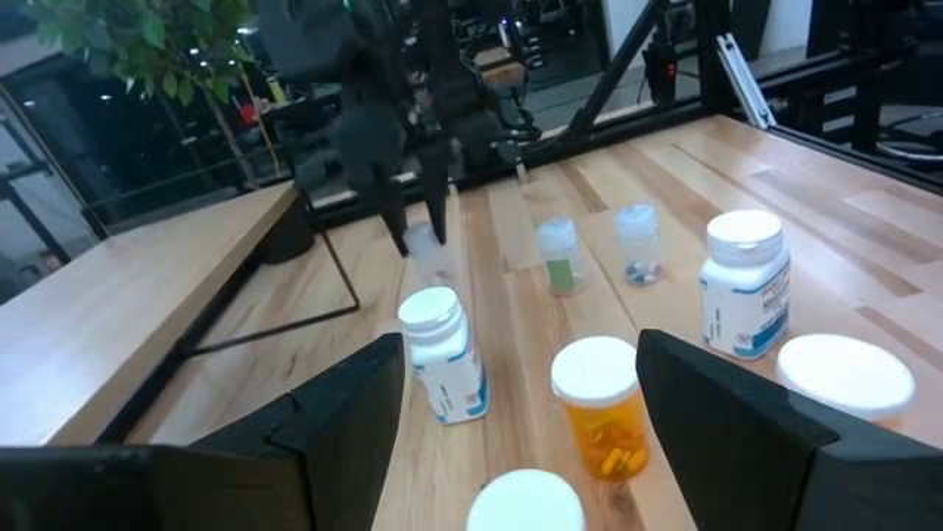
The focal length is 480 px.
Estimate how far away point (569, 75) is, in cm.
319.2
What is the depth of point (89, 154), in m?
3.015
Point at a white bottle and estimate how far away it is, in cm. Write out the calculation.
Position in the image: (444, 356)
Edges: (423, 291), (465, 420)
Apparent span = √((465 - 423)² + (420 - 291)²) = 136 px
Physical span ≈ 9.1 cm
Distance = focal length × physical span / apparent span = 480 × 9.1 / 136 = 32.1 cm
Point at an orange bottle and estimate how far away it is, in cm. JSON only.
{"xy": [594, 376], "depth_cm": 22.8}
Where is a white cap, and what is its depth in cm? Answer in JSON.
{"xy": [846, 373], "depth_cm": 18.6}
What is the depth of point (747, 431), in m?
0.068
